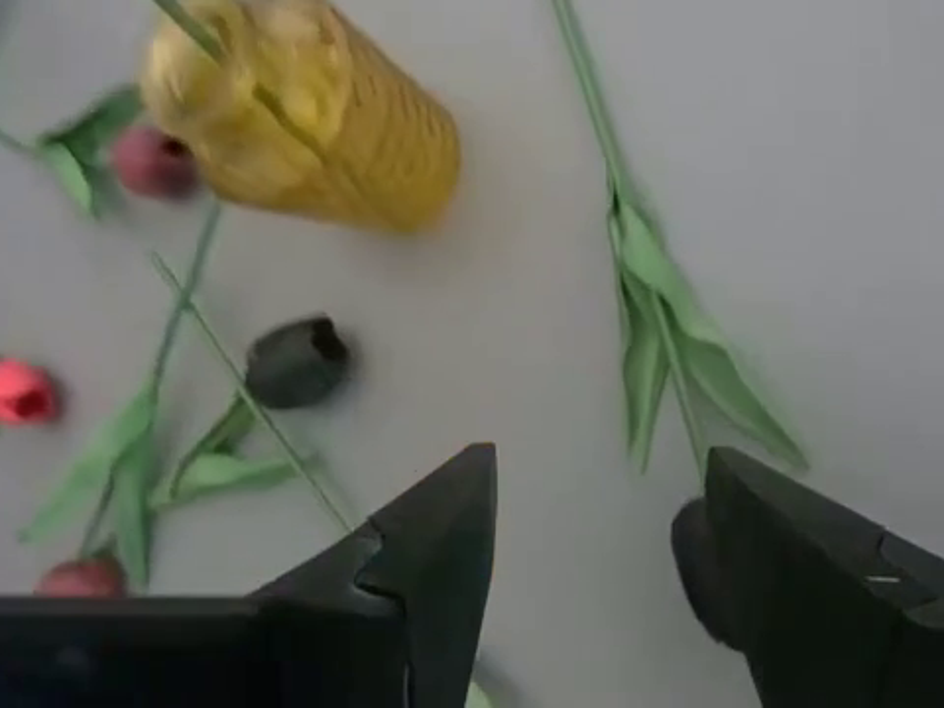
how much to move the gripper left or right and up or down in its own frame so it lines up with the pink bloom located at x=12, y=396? 0.299 m to the left / 0.083 m down
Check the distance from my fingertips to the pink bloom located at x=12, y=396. ~0.377 m
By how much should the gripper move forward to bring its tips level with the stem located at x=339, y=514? ~0.137 m
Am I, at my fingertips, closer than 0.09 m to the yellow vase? nope
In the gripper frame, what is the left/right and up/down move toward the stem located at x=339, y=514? 0.100 m to the left / 0.104 m down
